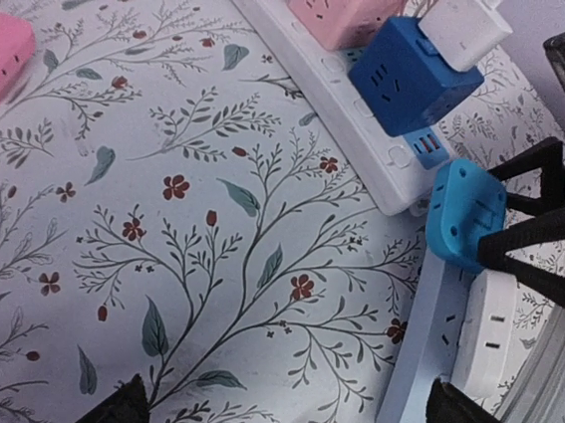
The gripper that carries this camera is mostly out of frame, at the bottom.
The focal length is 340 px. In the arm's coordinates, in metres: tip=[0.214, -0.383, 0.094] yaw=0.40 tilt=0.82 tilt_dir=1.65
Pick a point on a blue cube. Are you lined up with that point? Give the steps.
Blue cube: at (402, 77)
Going straight down, the gripper lands at: (236, 378)
Gap right in the image ≈ 0.079 m
Gap up in the image ≈ 0.169 m
Image right, in the arm's axes = (cos(yaw), sin(yaw)) = (cos(0.40), sin(0.40)) = (0.921, 0.389)
Image up, in the arm's axes = (-sin(yaw), cos(yaw)) = (-0.389, 0.921)
Move = gap right × image right + gap up × image up = 0.079 × (0.921, 0.389) + 0.169 × (-0.389, 0.921) = (0.007, 0.186) m
Goal = tip + move = (0.214, -0.383) + (0.007, 0.186) = (0.221, -0.197) m
Length of the move = √(0.007² + 0.186²) = 0.186 m
Lined up (within 0.02 m)? 0.186 ≥ 0.02, so no
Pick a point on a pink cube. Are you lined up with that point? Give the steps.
Pink cube: at (342, 24)
Going straight down, the gripper lands at: (236, 378)
Gap right in the image ≈ 0.049 m
Gap up in the image ≈ 0.219 m
Image right, in the arm's axes = (cos(yaw), sin(yaw)) = (cos(0.40), sin(0.40)) = (0.921, 0.389)
Image up, in the arm's axes = (-sin(yaw), cos(yaw)) = (-0.389, 0.921)
Move = gap right × image right + gap up × image up = 0.049 × (0.921, 0.389) + 0.219 × (-0.389, 0.921) = (-0.040, 0.221) m
Goal = tip + move = (0.214, -0.383) + (-0.040, 0.221) = (0.174, -0.162) m
Length of the move = √((-0.040)² + 0.221²) = 0.225 m
Lined up (within 0.02 m)? 0.225 ≥ 0.02, so no
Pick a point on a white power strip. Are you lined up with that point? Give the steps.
White power strip: at (427, 352)
Going straight down, the gripper lands at: (236, 378)
Gap right in the image ≈ 0.098 m
Gap up in the image ≈ 0.011 m
Image right, in the arm's axes = (cos(yaw), sin(yaw)) = (cos(0.40), sin(0.40)) = (0.921, 0.389)
Image up, in the arm's axes = (-sin(yaw), cos(yaw)) = (-0.389, 0.921)
Move = gap right × image right + gap up × image up = 0.098 × (0.921, 0.389) + 0.011 × (-0.389, 0.921) = (0.086, 0.048) m
Goal = tip + move = (0.214, -0.383) + (0.086, 0.048) = (0.300, -0.335) m
Length of the move = √(0.086² + 0.048²) = 0.098 m
Lined up (within 0.02 m)? 0.098 ≥ 0.02, so no
